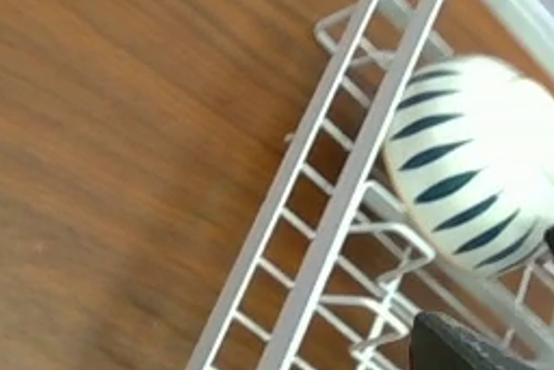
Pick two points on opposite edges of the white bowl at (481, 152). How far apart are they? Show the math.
Real span: about 9.7 cm
Opposite edges: (433, 65), (533, 251)
Apparent span = sqrt((533 - 433)^2 + (251 - 65)^2) = 211 px
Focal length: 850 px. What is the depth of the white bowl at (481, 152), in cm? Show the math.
Depth = focal length * real span / apparent span = 850 * 9.7 / 211 = 39.1 cm
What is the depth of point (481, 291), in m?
0.415
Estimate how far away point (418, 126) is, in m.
0.380
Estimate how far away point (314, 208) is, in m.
0.440
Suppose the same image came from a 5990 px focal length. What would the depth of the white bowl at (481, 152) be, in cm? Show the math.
Depth = focal length * real span / apparent span = 5990 * 9.7 / 211 = 275.4 cm
